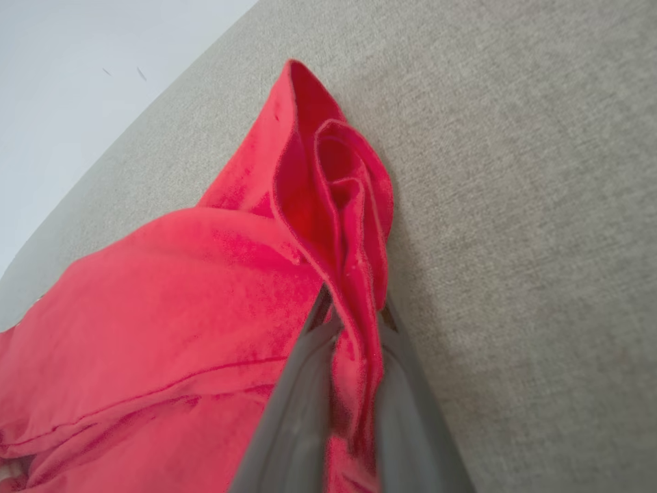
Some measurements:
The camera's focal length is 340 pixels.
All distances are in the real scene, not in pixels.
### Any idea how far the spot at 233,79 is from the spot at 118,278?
My estimate is 15.1 centimeters.

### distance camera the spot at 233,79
Close to 24.3 centimeters.

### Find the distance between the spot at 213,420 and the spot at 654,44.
About 17.5 centimeters, straight-line.

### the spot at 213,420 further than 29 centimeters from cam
No

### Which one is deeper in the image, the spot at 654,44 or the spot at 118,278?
The spot at 118,278 lies farther out.

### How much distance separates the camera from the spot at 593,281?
Somewhere near 6.8 centimeters.

